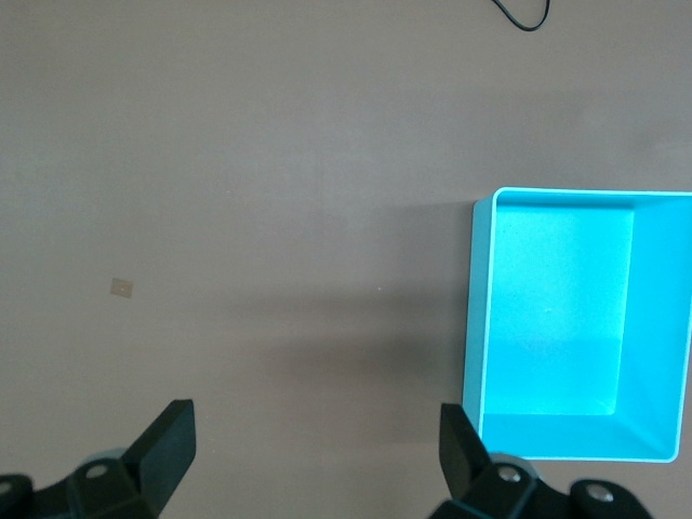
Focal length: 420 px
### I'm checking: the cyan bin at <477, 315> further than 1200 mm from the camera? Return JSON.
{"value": false}

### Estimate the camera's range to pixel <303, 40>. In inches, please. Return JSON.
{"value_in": 21.3}

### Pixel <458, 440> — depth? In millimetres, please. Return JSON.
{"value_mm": 121}

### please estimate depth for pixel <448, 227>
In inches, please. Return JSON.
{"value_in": 22.4}

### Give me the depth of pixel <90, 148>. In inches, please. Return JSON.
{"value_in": 21.7}

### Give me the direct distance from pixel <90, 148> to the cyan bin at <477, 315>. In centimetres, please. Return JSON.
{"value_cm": 55.0}

